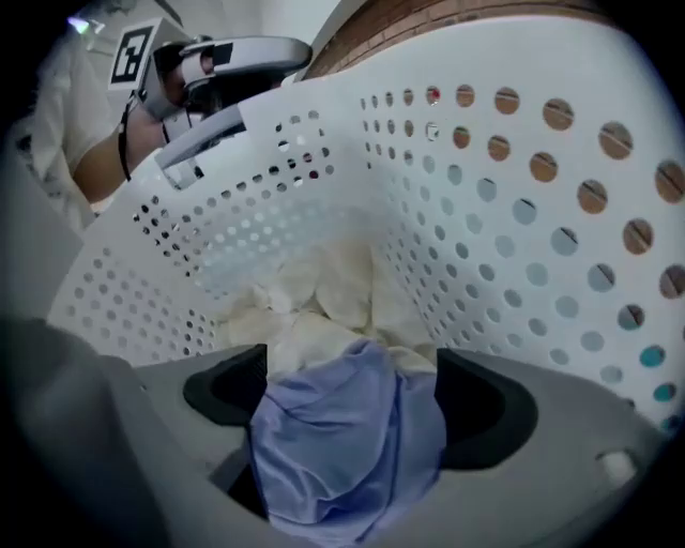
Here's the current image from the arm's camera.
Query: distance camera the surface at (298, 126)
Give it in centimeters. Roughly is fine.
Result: 10 centimeters
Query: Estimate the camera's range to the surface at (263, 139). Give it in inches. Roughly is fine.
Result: 4 inches
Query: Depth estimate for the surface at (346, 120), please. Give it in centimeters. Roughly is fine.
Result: 10 centimeters
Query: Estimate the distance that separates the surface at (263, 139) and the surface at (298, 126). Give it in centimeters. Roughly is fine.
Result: 3 centimeters
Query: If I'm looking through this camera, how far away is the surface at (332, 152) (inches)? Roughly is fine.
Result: 5 inches
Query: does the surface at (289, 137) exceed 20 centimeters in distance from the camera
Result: no
